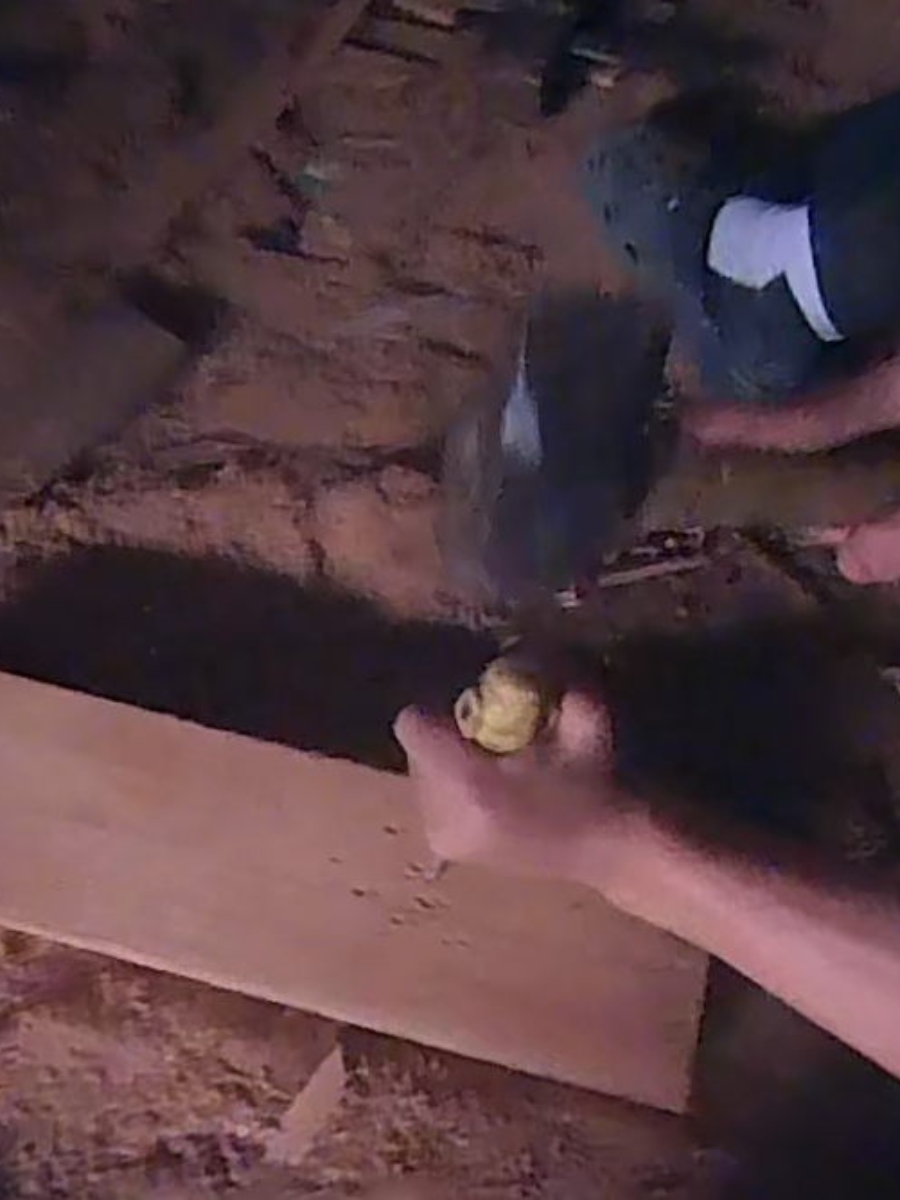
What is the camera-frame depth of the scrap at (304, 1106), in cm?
51.9
